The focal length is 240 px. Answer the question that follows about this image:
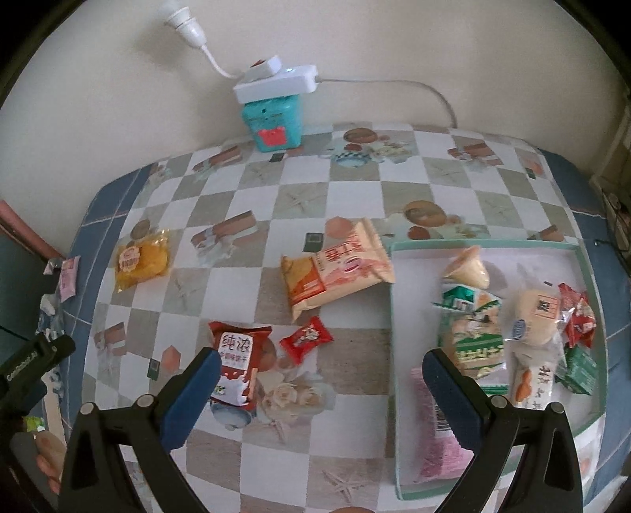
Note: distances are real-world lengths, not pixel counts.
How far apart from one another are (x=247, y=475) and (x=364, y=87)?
0.53m

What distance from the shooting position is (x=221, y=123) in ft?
1.16

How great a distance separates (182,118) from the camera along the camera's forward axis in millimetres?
330

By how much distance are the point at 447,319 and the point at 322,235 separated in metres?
0.16

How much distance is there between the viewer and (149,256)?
0.25 m

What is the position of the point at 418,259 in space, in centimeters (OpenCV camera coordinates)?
(10.0, -1.9, 23.3)

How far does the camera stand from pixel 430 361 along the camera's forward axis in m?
0.09

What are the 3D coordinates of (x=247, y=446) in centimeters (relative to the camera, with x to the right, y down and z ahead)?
(-6.9, 16.0, 18.4)

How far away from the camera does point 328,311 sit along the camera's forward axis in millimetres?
229

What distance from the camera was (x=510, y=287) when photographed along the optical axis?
0.21 m

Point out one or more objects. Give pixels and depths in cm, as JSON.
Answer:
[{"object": "teal box", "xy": [274, 124], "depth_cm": 29.1}, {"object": "pink packet", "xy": [438, 438], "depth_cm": 13.8}, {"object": "green-rimmed tray", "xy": [397, 355], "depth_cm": 20.1}, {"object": "red milk packet", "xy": [237, 361], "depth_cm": 19.6}, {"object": "small red candy", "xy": [306, 339], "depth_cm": 20.5}, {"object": "white power strip", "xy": [276, 81], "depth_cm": 23.5}]

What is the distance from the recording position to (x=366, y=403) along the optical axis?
19.0cm

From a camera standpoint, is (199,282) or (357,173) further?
(357,173)

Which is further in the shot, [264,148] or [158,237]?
[264,148]

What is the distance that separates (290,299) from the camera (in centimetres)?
21.5

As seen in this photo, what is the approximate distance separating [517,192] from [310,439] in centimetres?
41.5

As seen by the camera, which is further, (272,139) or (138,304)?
(272,139)

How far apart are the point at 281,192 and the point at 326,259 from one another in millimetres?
150
